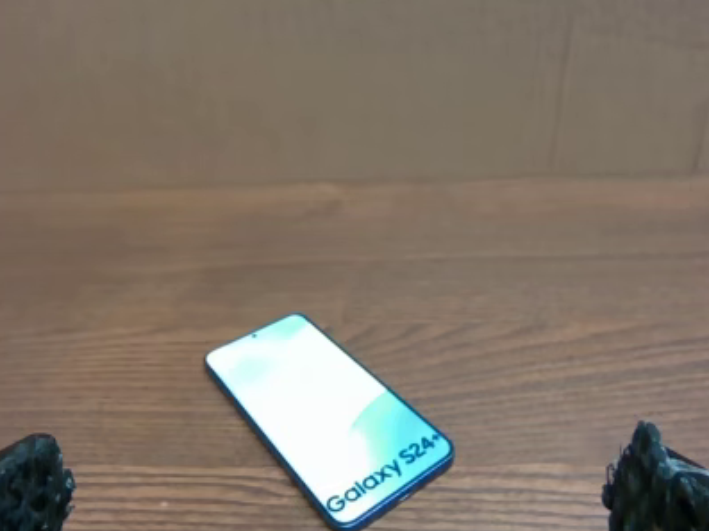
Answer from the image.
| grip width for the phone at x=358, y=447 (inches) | 2.9 |
